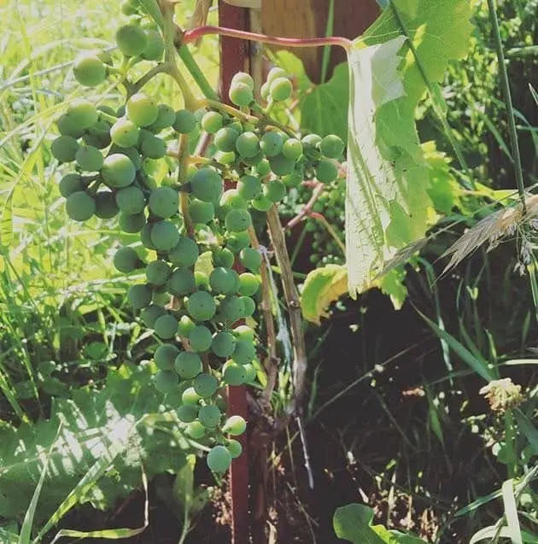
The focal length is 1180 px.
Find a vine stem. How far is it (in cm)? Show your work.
Position in the image: (264, 37)
Edge pixels: (185, 32), (351, 43)
Size in the image = sqrt((351 - 185)**2 + (43 - 32)**2) = 166 px
Actual size ~ 6.3 cm
Distance = focal length * actual size / size in the image = 1180 * 6.3 / 166 = 44.8 cm
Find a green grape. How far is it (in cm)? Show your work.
Position in the image: (142, 109)
Edge pixels: (131, 96), (152, 122)
Size in the image = sqrt((152 - 131)**2 + (122 - 96)**2) = 33 px
Actual size ~ 1.1 cm
Distance = focal length * actual size / size in the image = 1180 * 1.1 / 33 = 39.3 cm
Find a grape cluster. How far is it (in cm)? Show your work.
Position in the image: (188, 222)
Edge pixels: (133, 0), (229, 465)
Size in the image = sqrt((229 - 133)**2 + (465 - 0)**2) = 475 px
Actual size ~ 17.5 cm
Distance = focal length * actual size / size in the image = 1180 * 17.5 / 475 = 43.5 cm
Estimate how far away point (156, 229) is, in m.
0.40
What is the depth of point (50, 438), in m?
0.57
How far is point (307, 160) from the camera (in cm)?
46.7
